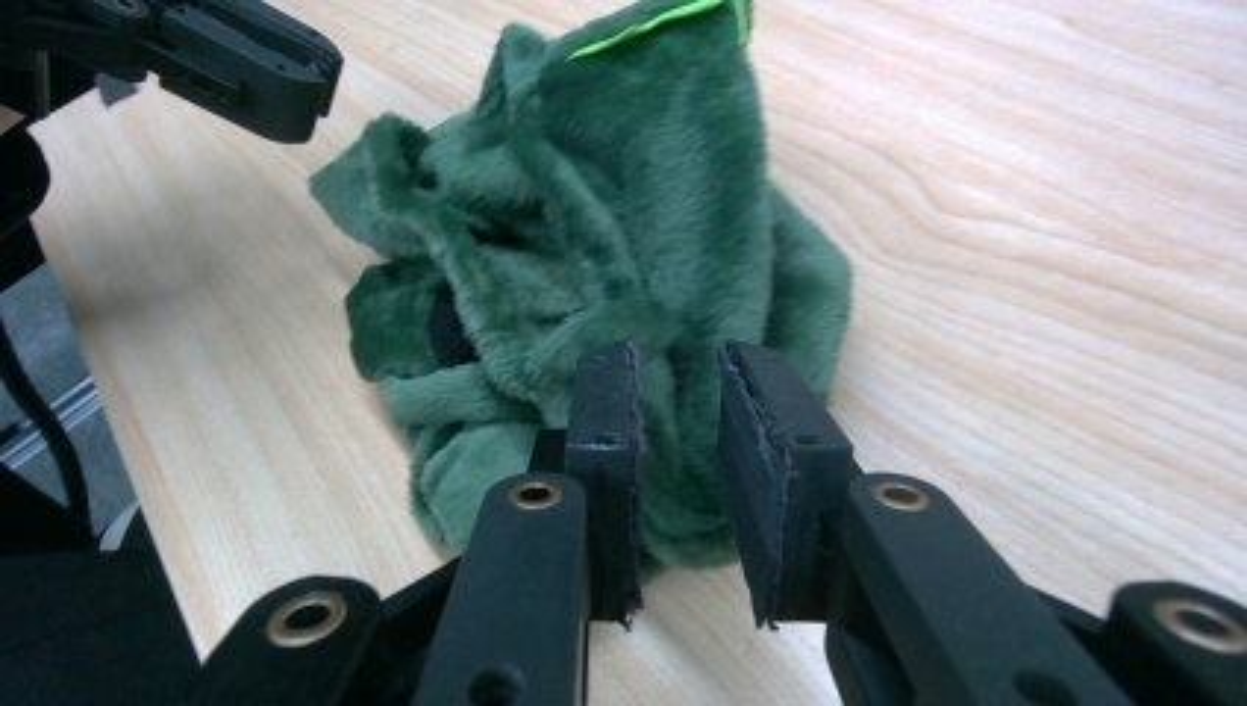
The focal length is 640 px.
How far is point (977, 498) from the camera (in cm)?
15.3
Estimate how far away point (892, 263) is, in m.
0.197
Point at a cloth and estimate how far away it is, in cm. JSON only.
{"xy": [619, 222], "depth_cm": 14.8}
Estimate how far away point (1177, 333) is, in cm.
16.5
